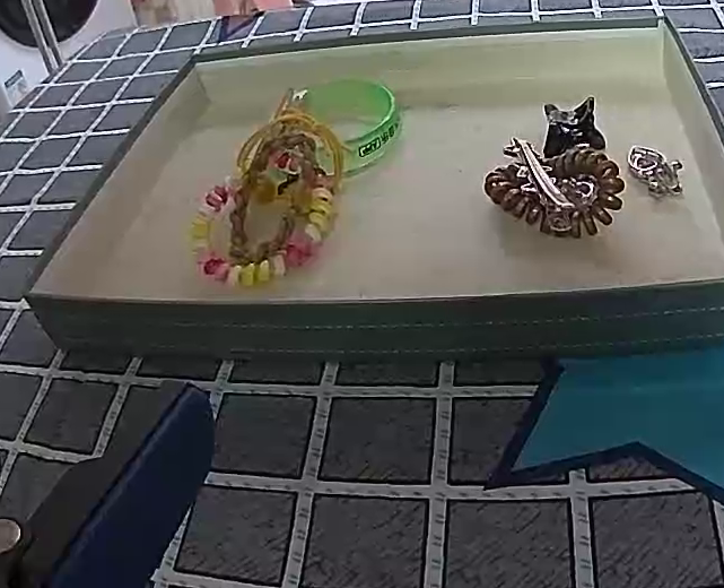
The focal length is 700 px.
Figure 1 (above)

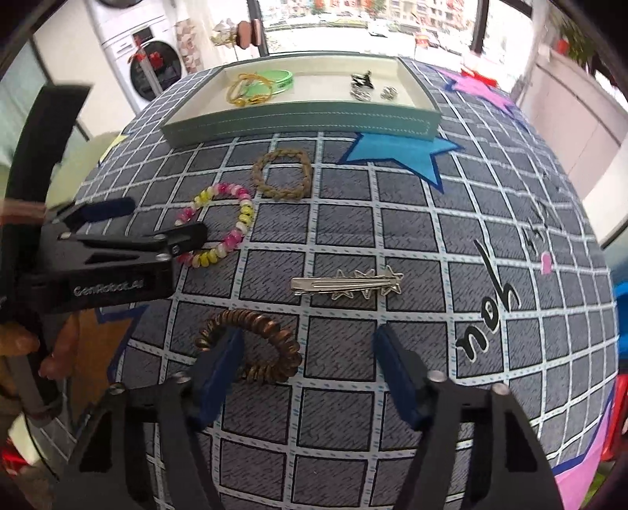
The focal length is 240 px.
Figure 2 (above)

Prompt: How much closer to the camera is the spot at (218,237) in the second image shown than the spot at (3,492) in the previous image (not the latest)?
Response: 0.082 m.

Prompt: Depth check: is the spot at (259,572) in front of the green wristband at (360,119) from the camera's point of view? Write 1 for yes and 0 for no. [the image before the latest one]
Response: 1

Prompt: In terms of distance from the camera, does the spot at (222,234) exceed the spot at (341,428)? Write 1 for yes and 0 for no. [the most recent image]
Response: 1

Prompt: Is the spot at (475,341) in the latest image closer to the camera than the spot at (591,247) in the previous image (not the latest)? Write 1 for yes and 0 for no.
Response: 1

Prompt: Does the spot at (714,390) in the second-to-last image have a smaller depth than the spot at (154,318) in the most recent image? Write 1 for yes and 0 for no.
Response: 0

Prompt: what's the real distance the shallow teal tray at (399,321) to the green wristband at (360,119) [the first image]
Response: 0.164 m.

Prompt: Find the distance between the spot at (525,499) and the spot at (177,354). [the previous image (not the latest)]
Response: 0.146 m.

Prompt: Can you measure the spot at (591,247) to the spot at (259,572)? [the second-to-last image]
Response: 0.179 m.

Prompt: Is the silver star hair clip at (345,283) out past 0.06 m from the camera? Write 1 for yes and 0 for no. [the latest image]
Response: 1

